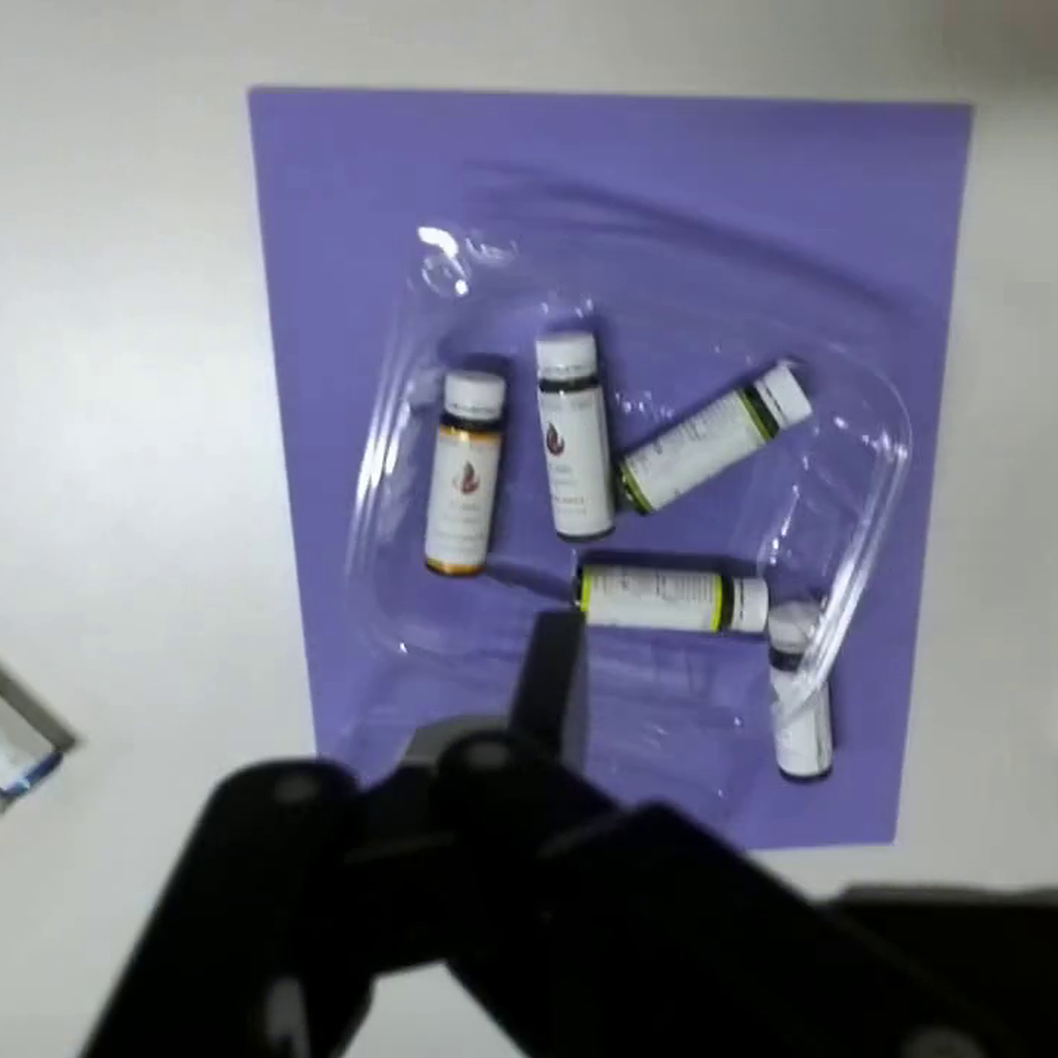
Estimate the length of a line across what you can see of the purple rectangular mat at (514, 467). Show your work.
Physical size ≈ 26.0 cm
Edge pixels: (284, 461), (932, 479)
Apparent size = √((932 - 284)² + (479 - 461)²) = 648 px
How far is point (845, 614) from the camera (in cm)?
46.3
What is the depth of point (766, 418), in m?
0.406
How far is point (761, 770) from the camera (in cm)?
48.6
